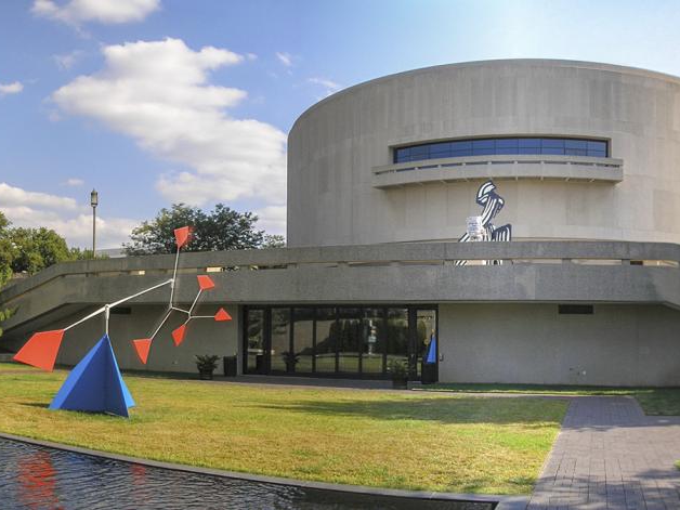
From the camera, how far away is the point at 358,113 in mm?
37432

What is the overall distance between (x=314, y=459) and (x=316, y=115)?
32018 mm

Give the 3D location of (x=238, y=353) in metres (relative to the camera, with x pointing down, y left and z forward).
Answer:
(3.79, 3.88, 28.52)

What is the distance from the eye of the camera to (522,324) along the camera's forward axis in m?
24.7

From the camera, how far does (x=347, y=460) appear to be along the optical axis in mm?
10631

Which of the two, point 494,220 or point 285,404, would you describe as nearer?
point 285,404

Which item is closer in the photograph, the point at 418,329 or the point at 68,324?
the point at 418,329

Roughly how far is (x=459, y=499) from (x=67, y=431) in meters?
7.97

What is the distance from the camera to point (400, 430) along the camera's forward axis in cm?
1368

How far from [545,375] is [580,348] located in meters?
1.50

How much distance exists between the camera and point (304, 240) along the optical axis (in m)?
41.5

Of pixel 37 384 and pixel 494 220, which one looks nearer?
pixel 37 384

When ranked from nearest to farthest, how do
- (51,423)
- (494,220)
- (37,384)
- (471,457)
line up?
(471,457) < (51,423) < (37,384) < (494,220)

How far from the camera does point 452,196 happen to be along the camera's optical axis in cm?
3479

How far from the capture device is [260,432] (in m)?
13.3

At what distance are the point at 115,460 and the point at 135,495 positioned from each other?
223 cm

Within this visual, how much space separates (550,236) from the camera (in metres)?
33.7

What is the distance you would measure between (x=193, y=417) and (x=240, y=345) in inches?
520

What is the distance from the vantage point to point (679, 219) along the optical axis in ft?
113

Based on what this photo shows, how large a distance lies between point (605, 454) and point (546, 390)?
11541 millimetres

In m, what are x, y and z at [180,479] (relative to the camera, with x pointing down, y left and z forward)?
(2.95, 2.10, 9.79)

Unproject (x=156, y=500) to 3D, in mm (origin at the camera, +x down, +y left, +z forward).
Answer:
(2862, 2133, 8675)

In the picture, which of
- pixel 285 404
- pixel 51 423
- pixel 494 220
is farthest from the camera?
pixel 494 220
